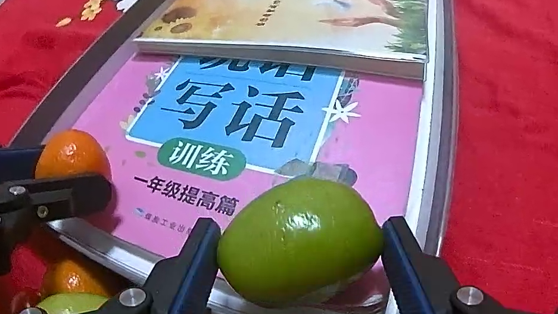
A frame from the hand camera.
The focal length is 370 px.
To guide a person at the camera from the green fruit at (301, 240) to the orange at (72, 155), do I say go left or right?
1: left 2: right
1: left
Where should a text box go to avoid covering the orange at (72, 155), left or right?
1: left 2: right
2: right
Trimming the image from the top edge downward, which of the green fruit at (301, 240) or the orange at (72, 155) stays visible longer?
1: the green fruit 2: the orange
1: the green fruit
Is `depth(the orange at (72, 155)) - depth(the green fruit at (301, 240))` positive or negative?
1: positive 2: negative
1: positive
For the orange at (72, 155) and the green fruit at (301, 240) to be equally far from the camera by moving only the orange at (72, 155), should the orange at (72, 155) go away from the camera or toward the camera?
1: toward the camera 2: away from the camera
1: toward the camera
